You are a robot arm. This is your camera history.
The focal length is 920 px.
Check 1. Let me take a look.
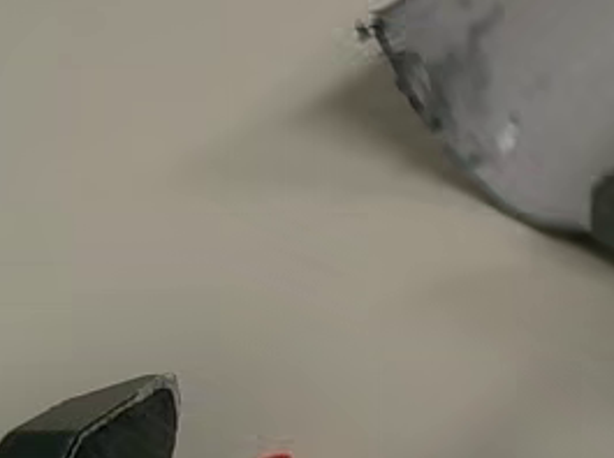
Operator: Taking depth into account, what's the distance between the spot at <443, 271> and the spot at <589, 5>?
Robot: 83 millimeters
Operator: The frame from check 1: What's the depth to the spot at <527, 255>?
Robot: 199 millimeters
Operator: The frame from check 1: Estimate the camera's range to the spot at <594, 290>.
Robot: 189 millimeters
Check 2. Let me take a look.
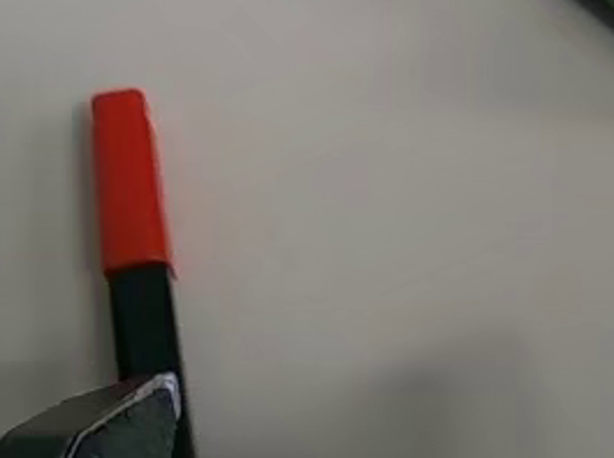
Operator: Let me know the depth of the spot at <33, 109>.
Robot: 160 millimeters
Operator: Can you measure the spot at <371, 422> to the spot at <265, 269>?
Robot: 30 millimeters
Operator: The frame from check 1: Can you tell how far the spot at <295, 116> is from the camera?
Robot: 244 millimeters
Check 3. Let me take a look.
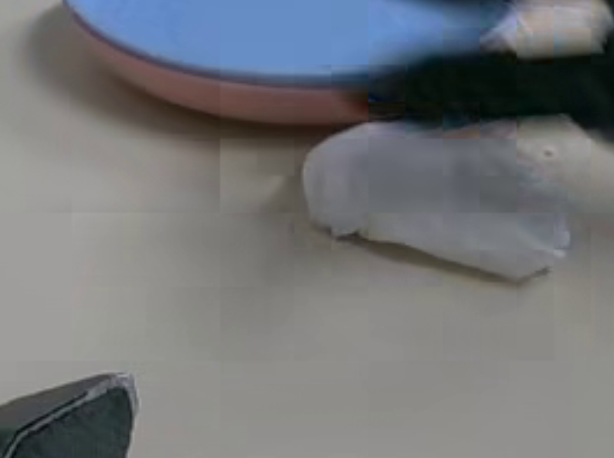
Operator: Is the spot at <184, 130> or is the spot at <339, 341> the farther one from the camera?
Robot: The spot at <184, 130>
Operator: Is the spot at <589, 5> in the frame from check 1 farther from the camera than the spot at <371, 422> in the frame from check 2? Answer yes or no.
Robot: Yes
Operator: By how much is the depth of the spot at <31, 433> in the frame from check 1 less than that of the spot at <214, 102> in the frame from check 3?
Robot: 265 millimeters
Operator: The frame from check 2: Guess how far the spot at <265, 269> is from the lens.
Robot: 146 millimeters
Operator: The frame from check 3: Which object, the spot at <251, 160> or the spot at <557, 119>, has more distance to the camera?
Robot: The spot at <251, 160>
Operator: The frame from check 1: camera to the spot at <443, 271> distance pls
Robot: 201 millimeters
